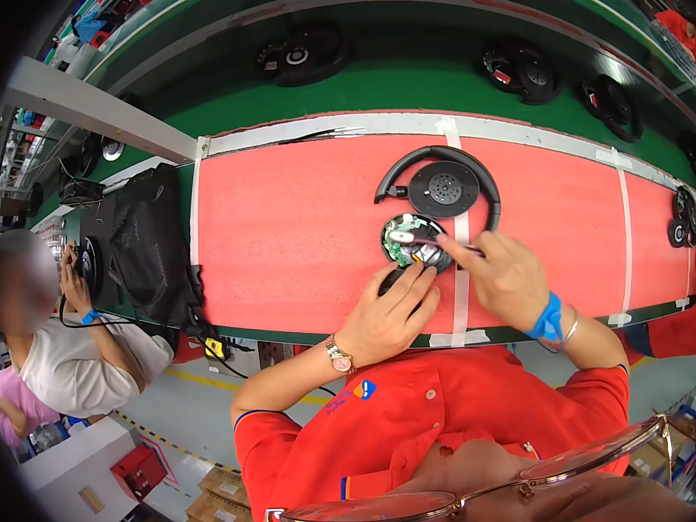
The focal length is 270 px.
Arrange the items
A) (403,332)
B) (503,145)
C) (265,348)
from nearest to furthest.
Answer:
(403,332)
(503,145)
(265,348)

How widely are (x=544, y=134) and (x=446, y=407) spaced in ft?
1.370

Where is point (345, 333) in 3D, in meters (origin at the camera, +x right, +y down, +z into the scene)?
(-0.004, 0.087, 0.310)

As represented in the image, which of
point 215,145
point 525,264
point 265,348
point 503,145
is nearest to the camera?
point 525,264

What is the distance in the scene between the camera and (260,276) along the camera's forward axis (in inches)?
14.37

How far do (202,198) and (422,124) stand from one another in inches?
14.15

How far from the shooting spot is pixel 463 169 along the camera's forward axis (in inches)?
11.63

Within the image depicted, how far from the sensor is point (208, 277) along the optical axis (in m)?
0.384

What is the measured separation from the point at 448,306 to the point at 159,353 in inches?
32.13

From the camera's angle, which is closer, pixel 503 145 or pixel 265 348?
pixel 503 145

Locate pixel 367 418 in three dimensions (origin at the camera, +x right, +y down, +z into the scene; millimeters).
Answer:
(17, 162, 239)

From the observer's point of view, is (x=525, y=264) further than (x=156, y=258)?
No

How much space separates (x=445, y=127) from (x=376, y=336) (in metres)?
0.296

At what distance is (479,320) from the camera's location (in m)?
0.324

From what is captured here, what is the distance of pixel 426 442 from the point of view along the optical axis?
0.180 m

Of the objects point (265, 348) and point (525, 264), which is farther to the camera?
point (265, 348)

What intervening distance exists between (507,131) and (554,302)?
26.2cm

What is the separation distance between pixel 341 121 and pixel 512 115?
0.269 meters

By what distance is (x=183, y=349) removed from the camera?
822 mm

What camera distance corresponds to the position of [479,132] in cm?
31.9

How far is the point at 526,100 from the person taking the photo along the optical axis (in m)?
0.301

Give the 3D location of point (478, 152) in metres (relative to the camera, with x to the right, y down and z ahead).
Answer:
(0.177, -0.151, 0.314)

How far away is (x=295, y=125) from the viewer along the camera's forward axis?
1.196ft
